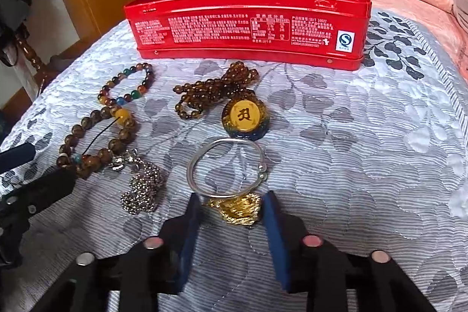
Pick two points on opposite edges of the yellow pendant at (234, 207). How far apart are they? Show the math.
True span ≈ 1.5 cm
Endpoints: (234, 197), (234, 224)
Span in pixels = 224 - 197 = 27 px
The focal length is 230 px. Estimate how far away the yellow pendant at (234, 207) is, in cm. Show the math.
Depth = focal length * true span / span in pixels = 230 * 1.5 / 27 = 12.8 cm
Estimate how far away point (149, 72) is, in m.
0.220
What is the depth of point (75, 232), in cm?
12.2
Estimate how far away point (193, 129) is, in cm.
16.9
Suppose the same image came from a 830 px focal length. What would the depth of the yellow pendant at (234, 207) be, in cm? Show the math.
Depth = focal length * true span / span in pixels = 830 * 1.5 / 27 = 46.1 cm
